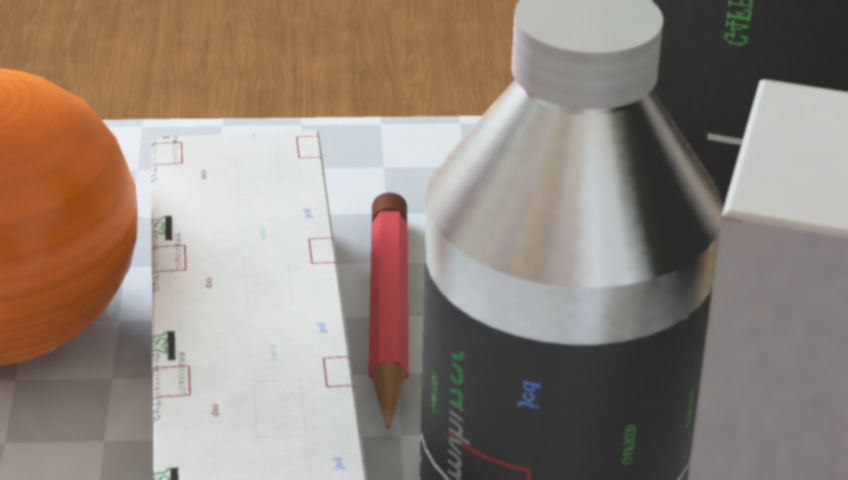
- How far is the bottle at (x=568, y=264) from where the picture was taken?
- 0.403 m
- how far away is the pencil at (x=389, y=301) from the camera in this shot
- 0.551 m
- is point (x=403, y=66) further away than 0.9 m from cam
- yes
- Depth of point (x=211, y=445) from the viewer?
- 0.463 m
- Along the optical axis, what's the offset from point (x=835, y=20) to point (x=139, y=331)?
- 0.093 m
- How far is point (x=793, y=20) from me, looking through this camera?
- 0.460 m
